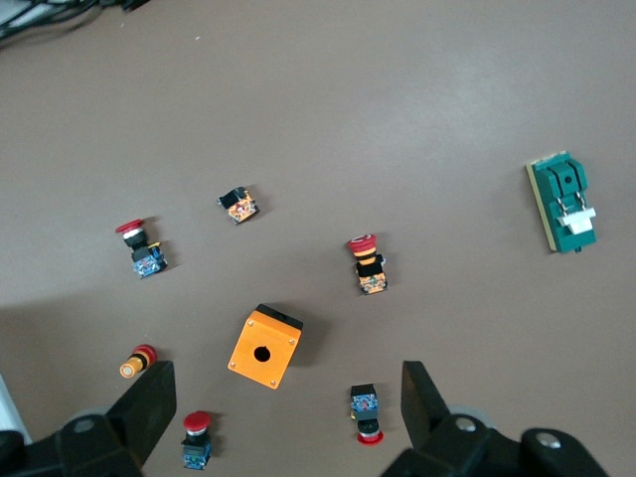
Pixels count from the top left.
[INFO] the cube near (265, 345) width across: 72 millimetres
